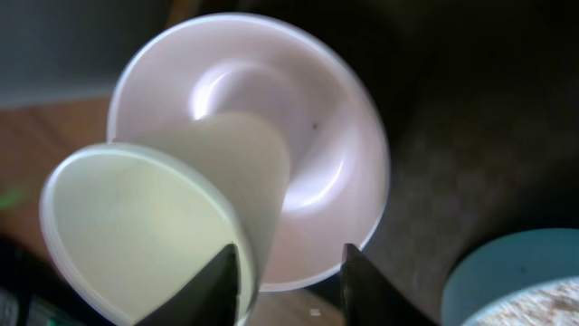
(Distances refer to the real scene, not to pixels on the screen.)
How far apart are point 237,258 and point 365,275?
40mm

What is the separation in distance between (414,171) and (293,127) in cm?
6.7

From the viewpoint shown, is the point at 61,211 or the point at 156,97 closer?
the point at 61,211

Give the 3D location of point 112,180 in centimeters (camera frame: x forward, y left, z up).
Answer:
(11.5, 6.9, -0.7)

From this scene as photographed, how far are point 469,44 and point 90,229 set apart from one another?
0.176m

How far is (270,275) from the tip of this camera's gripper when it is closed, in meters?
0.060

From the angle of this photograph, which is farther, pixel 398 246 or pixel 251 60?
pixel 398 246

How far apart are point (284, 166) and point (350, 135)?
0.036 m

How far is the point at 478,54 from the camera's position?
0.419 feet

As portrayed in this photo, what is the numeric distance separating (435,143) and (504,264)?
68 mm

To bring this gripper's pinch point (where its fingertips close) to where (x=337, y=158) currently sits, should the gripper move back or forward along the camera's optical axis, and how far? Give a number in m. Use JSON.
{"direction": "forward", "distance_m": 0.054}

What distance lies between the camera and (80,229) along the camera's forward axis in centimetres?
11.2

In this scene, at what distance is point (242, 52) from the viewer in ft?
0.451

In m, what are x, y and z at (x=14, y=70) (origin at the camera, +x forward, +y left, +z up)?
(0.102, 0.096, 0.032)

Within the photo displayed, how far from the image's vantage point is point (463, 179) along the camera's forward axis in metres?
0.148

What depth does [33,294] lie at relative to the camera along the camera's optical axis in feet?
0.823

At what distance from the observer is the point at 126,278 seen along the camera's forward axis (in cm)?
12.1

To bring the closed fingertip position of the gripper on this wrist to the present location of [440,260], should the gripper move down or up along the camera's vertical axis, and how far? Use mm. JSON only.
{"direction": "down", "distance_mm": 22}

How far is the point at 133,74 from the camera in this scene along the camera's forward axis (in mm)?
123

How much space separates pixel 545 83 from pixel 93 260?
0.203 meters

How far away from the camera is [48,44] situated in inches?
4.21

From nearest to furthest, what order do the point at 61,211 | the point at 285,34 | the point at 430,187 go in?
the point at 61,211, the point at 285,34, the point at 430,187

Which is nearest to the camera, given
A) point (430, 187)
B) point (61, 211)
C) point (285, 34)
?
point (61, 211)

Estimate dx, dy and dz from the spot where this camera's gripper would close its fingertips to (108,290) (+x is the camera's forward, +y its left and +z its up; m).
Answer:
(0.021, 0.071, -0.016)

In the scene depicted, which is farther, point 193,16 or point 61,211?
point 193,16

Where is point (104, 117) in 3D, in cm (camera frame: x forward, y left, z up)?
(18.5, 11.6, 2.8)

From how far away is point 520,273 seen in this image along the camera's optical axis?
133mm
